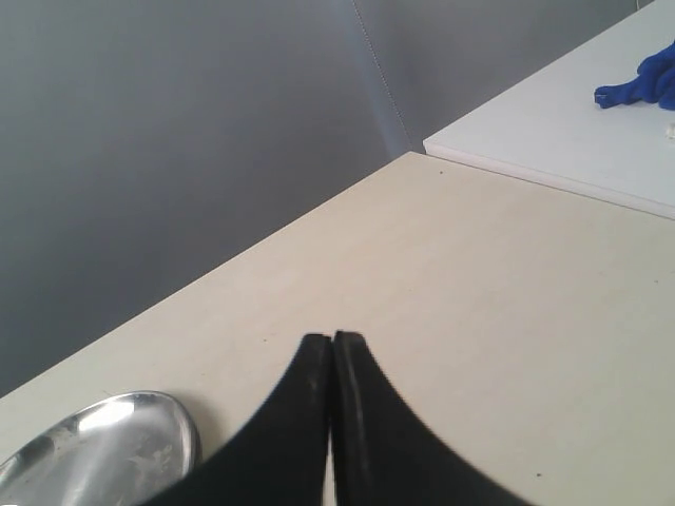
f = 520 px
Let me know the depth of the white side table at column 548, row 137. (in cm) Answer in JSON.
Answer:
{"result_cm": 61.6}
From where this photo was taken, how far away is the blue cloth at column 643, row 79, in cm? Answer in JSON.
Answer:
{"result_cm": 58.2}
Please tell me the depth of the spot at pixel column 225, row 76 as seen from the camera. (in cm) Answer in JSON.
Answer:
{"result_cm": 87.9}
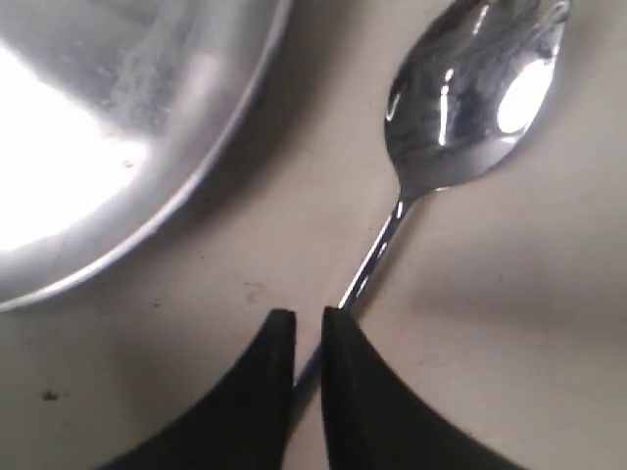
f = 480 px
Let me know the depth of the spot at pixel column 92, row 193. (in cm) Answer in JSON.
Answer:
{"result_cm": 14.9}
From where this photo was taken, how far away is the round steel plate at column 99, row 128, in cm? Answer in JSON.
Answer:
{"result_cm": 14.6}
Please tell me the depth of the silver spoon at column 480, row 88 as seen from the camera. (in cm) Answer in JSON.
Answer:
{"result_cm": 13.0}
